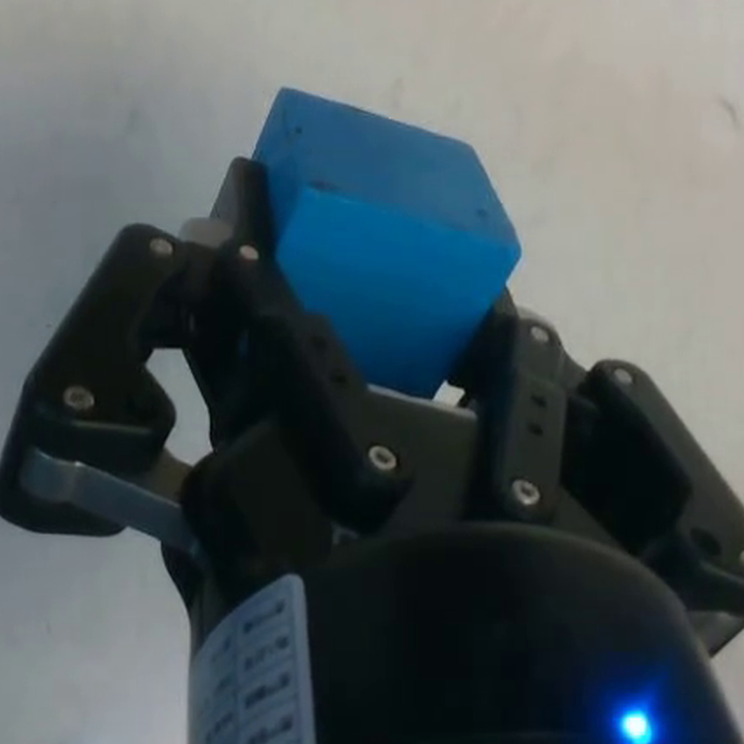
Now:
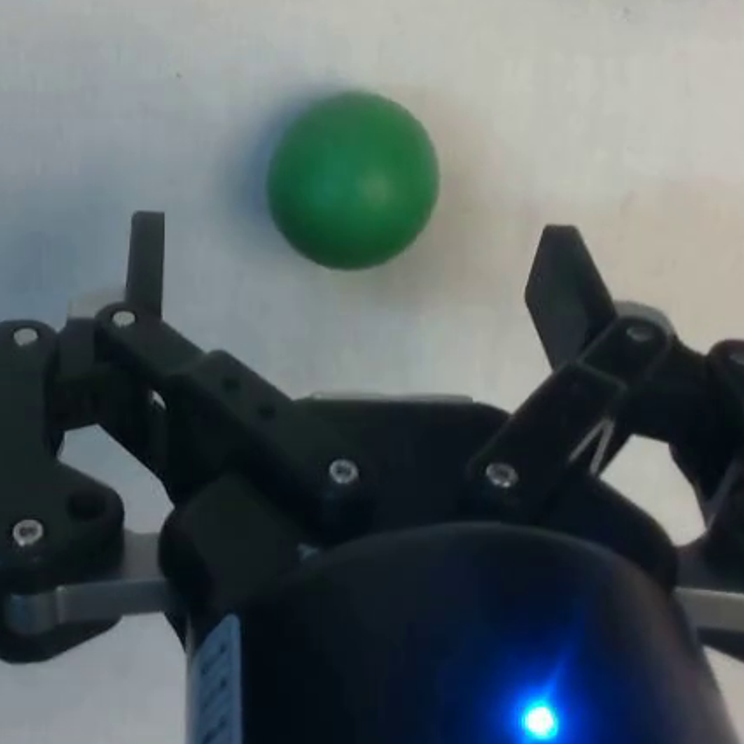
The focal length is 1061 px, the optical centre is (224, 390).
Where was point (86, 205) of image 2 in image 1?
out of view
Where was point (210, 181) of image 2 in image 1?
out of view
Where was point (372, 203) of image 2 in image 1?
out of view
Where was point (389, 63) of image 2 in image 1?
out of view
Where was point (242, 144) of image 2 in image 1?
out of view
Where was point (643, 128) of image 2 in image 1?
out of view
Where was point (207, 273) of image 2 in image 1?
out of view
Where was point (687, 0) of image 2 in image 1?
out of view
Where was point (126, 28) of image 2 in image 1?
out of view
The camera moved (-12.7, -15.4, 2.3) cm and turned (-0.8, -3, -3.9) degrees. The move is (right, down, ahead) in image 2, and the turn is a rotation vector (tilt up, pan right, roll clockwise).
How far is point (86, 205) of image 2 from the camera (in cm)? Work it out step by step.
Same point in image 1: out of view, so can't triangulate
Depth by eye ≈ 30.4 cm
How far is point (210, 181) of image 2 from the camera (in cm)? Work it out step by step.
Same point in image 1: out of view, so can't triangulate
Depth by eye ≈ 29.9 cm
